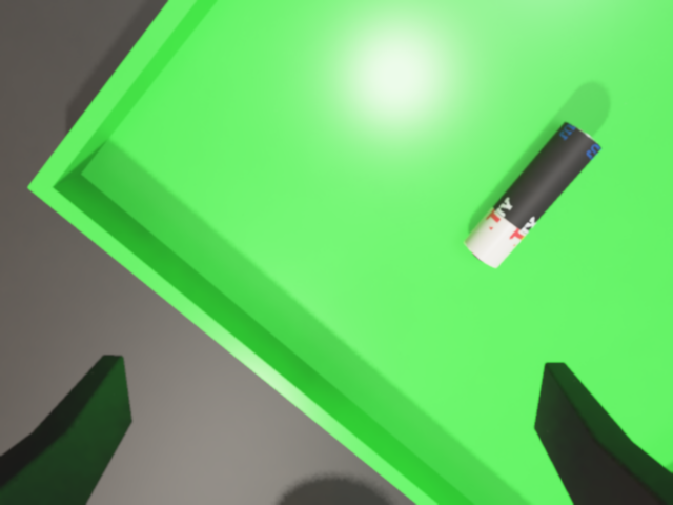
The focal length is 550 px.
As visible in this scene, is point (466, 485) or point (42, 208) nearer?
point (42, 208)

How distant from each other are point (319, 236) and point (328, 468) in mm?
107

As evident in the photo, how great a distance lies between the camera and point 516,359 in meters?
0.212

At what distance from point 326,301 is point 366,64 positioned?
0.085 metres

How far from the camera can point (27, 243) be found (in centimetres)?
20.8

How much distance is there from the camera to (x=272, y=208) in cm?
19.6

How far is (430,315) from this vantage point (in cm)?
20.7

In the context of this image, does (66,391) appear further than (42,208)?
Yes

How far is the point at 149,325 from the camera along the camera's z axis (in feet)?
0.716

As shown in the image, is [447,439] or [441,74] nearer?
[441,74]

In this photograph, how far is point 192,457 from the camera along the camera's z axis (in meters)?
0.240

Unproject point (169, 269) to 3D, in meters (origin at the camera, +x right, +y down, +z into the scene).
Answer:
(-0.058, 0.006, 0.193)

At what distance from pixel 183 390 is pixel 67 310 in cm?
5.5

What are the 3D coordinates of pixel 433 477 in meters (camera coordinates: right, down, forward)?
(0.040, 0.092, 0.228)

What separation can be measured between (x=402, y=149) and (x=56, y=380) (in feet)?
0.555

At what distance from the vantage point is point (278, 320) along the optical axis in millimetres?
211

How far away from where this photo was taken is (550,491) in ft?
0.767
